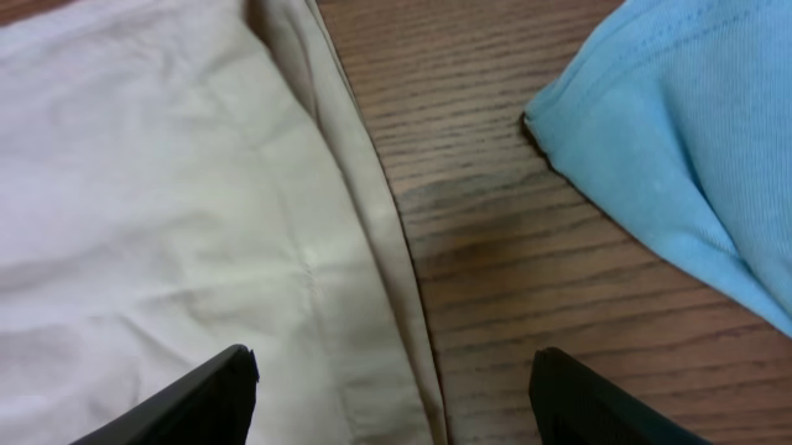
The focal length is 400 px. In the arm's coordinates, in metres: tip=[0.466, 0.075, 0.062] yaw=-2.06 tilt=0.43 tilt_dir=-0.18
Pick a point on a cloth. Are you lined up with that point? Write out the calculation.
Cloth: at (658, 121)
Going straight down, the gripper lands at: (416, 302)
Gap right in the image ≈ 0.085 m
Gap up in the image ≈ 0.069 m
Image right, in the arm's axes = (cos(yaw), sin(yaw)) = (cos(-2.06), sin(-2.06)) = (-0.470, -0.883)
Image up, in the arm's axes = (-sin(yaw), cos(yaw)) = (0.883, -0.470)
Move = gap right × image right + gap up × image up = 0.085 × (-0.470, -0.883) + 0.069 × (0.883, -0.470) = (0.021, -0.107) m
Target = tip + move = (0.466, 0.075) + (0.021, -0.107) = (0.487, -0.032) m
Length of the move = √(0.021² + (-0.107)²) = 0.109 m
Lined up (within 0.02 m)? 0.109 ≥ 0.02, so no
